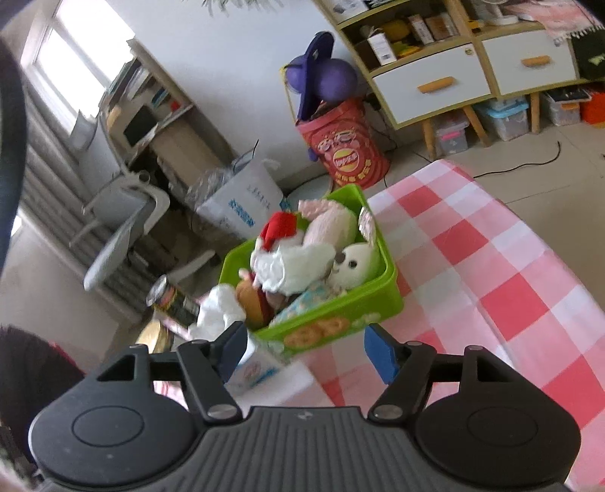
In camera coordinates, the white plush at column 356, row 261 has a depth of 29 cm.
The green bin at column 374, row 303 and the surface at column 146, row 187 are 117 cm apart.
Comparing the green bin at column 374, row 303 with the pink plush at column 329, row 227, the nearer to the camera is the green bin.
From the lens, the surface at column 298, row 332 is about 29 cm away.
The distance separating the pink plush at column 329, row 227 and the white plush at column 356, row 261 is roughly 9 cm.
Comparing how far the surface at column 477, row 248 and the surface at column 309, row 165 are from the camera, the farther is the surface at column 309, row 165.
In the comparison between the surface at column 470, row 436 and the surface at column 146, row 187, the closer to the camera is the surface at column 470, row 436.
